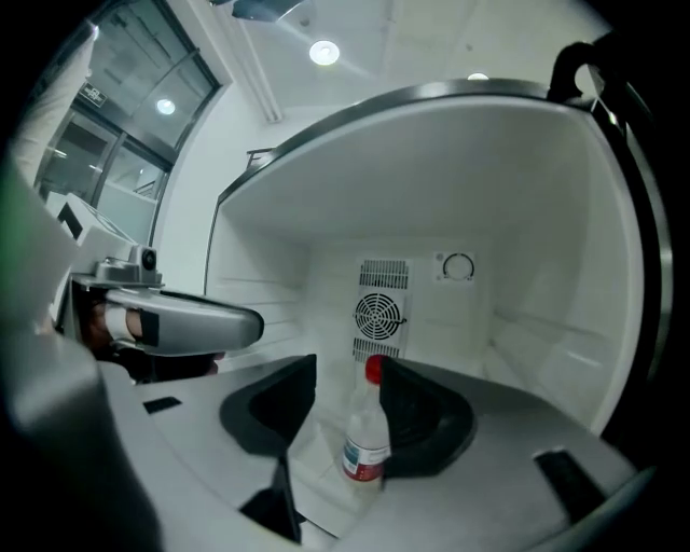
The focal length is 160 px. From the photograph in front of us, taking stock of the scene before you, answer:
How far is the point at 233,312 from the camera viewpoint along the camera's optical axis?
0.094m

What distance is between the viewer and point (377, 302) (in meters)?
0.267

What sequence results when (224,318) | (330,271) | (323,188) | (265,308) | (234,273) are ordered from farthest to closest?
(330,271) → (265,308) → (234,273) → (323,188) → (224,318)

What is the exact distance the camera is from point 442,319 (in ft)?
0.715

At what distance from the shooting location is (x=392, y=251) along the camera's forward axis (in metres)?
0.267

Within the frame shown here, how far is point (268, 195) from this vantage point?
159 millimetres

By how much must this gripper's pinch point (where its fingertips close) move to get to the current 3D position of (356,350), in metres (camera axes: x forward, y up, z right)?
(0.185, -0.086, 0.024)

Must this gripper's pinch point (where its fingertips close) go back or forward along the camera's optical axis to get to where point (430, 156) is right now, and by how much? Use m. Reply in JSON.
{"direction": "back", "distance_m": 0.021}

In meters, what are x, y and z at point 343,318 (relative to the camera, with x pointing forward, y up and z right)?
(0.311, -0.080, -0.008)

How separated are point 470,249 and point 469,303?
7.9cm

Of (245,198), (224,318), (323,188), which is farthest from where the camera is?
(245,198)

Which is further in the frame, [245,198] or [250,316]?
[245,198]

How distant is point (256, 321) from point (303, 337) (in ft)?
0.940

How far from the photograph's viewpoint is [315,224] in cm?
23.7

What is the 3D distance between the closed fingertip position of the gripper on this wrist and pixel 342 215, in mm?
161

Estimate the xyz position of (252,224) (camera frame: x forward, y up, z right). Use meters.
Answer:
(0.237, 0.087, -0.155)

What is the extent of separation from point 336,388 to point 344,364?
6.7cm

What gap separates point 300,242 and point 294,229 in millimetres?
74

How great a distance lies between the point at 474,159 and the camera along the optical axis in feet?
0.243

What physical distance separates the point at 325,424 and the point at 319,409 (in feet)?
0.143

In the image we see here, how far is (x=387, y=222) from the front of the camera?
0.206 metres

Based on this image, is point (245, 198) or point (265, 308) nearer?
point (245, 198)

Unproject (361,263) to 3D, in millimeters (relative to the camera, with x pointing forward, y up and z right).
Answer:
(298, 26, 27)

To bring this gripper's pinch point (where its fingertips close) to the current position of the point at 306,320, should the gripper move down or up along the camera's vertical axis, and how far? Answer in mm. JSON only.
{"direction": "down", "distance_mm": 46}

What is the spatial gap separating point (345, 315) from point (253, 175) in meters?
0.265

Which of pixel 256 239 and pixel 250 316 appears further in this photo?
pixel 256 239

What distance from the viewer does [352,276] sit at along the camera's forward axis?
30.8 centimetres
